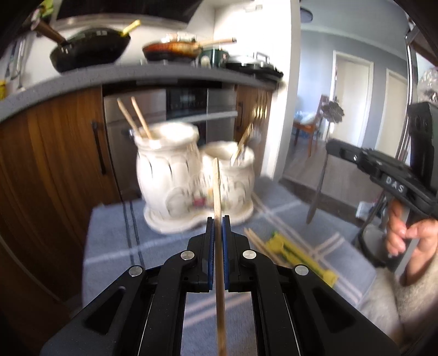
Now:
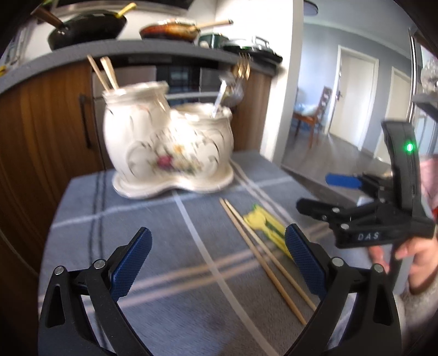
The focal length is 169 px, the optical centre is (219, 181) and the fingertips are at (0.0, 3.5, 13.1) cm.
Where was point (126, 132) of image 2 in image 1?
[165, 180]
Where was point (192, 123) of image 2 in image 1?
[224, 169]
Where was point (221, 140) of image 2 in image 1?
[248, 181]
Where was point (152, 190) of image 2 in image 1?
[186, 225]
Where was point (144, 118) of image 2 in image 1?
[182, 168]
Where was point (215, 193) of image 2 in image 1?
[240, 224]
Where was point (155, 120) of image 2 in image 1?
[191, 168]
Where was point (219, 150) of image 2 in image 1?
[246, 189]
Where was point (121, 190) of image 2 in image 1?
[154, 225]
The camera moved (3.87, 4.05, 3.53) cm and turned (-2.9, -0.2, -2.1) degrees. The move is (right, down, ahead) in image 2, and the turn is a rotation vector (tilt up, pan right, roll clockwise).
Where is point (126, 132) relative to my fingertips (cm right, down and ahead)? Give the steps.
Match in image 1: (165, 180)
Lens distortion: too large to triangulate
Depth by eye ~ 15.9 cm
Right of the camera ~ -10.1 cm
Down from the camera ~ -5.3 cm
From the fingertips = (right, down, depth) - fingertips = (-10.1, -5.3, 15.9) - (0.0, 3.5, 13.1) = (-10.1, -8.8, 2.8) cm
Would the fingertips close on that exact spot? no
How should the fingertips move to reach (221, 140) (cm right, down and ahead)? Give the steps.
Match in image 1: (248, 181)
Lens distortion: small
Corrected for the turn = (248, 181) rotated by (2.9, 0.2, 2.1) degrees = (249, 174)
Disparity in y = 174 - 140 = 34 px
Pixels from centre = 174 - 181 = -7 px
Depth = (focal length * move down - pixels from centre * move ahead) / disparity = (169 * 4.05 - (-7) * 3.53) / 34 = (684.45 - (-24.71)) / 34 = 709.16 / 34 = 20.9 cm
Right of the camera = (x - centre x) * depth / focal length = (221 - 219) * 20.9 / 169 = 0.2 cm
Down from the camera = (y - centre y) * depth / focal length = (140 - 181) * 20.9 / 169 = -5.1 cm
From the fingertips = (right, down, depth) - fingertips = (0.2, -5.1, 20.9) - (0.0, 3.5, 13.1) = (0.2, -8.6, 7.8) cm
Would the fingertips close on that exact spot? no
